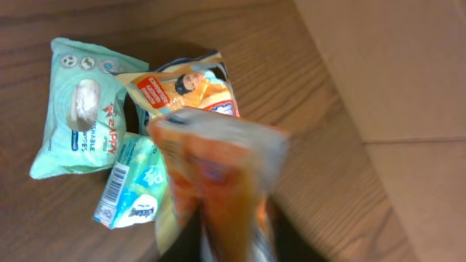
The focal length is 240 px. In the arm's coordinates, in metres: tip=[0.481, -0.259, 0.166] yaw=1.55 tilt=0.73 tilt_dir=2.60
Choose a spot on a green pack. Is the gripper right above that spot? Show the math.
Green pack: pixel (76, 152)
Where the gripper would land: (165, 191)
Gap right in the image: about -0.077 m
Gap up in the image: about 0.032 m
Image right, in the arm's axes = (cos(yaw), sin(yaw)) = (cos(1.55), sin(1.55)) = (0.021, 1.000)
Image up, in the arm's axes = (-sin(yaw), cos(yaw)) = (-1.000, 0.021)
Move = gap right * image right + gap up * image up = -0.077 * (0.021, 1.000) + 0.032 * (-1.000, 0.021) = (-0.034, -0.076) m
New position = tip + move = (0.481, -0.259) + (-0.034, -0.076) = (0.447, -0.335) m
Distance to move = sqrt((-0.034)^2 + (-0.076)^2) = 0.083 m
Lined up (within 0.02 m)? 0.083 >= 0.02, so no
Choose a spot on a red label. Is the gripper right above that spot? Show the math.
Red label: pixel (149, 86)
Where the gripper would land: (165, 191)
Gap right in the image: about -0.027 m
Gap up in the image: about 0.088 m
Image right, in the arm's axes = (cos(yaw), sin(yaw)) = (cos(1.55), sin(1.55)) = (0.021, 1.000)
Image up, in the arm's axes = (-sin(yaw), cos(yaw)) = (-1.000, 0.021)
Move = gap right * image right + gap up * image up = -0.027 * (0.021, 1.000) + 0.088 * (-1.000, 0.021) = (-0.089, -0.025) m
New position = tip + move = (0.481, -0.259) + (-0.089, -0.025) = (0.392, -0.284) m
Distance to move = sqrt((-0.089)^2 + (-0.025)^2) = 0.092 m
Lined up (within 0.02 m)? 0.092 >= 0.02, so no
